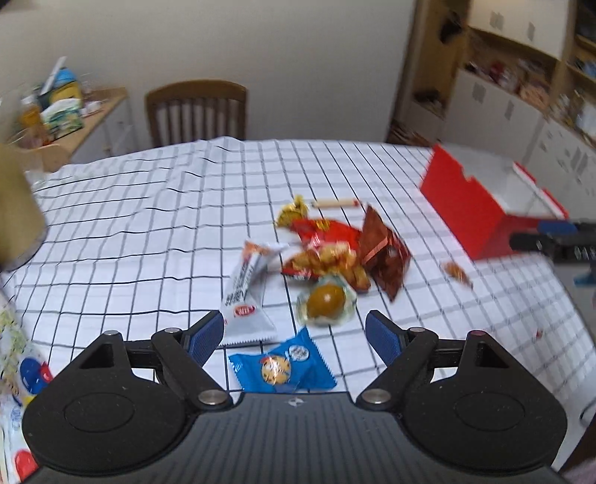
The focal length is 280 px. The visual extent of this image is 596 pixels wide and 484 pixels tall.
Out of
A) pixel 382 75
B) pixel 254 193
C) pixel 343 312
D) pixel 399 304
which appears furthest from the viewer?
pixel 382 75

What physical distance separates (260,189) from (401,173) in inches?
12.47

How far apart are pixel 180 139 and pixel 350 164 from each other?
2.968 feet

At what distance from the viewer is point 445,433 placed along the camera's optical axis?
0.043m

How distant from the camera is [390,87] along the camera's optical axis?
120.3cm

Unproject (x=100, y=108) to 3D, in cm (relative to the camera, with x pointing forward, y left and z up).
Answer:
(74.9, 72.4, 51.8)

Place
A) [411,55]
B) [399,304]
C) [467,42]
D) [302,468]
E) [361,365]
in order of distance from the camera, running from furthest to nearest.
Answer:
[411,55] > [467,42] > [399,304] > [361,365] > [302,468]

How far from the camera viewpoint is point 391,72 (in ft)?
3.739

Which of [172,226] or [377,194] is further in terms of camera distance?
[377,194]

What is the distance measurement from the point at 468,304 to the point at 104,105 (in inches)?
49.57

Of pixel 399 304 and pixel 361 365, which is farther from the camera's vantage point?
pixel 399 304

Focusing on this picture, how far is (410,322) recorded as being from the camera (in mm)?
311

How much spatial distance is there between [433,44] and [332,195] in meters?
3.145

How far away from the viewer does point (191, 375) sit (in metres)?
0.068

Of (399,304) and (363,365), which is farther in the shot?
(399,304)

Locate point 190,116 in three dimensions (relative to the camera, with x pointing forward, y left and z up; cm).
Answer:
(106.3, 46.1, 57.6)

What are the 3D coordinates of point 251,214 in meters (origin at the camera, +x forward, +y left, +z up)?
(0.425, 0.067, 0.052)

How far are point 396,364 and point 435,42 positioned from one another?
3496 mm

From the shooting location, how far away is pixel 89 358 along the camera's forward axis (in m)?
0.068

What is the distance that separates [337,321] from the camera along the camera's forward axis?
0.983ft

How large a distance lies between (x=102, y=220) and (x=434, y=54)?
3.441 meters

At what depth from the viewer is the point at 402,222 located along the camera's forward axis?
0.446 metres

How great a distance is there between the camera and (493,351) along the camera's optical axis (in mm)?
73
